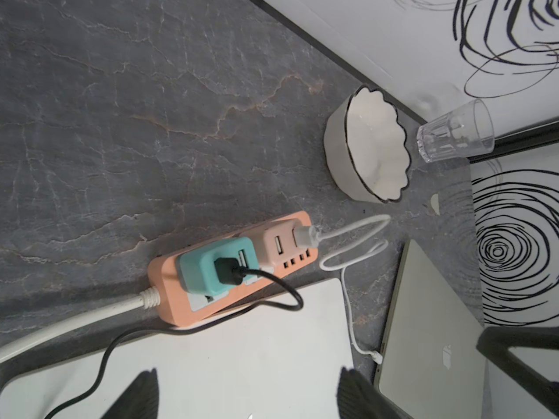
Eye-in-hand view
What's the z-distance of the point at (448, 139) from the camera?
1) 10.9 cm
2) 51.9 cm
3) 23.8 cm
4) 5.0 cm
2)
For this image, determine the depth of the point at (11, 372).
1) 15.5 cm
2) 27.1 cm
1)
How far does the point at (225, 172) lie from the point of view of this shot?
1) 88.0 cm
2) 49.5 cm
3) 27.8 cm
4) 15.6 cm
3)
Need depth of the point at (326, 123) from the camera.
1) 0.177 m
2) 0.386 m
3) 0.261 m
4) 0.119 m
2)
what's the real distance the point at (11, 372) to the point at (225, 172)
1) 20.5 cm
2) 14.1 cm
1)
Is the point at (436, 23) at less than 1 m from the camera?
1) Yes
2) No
1)
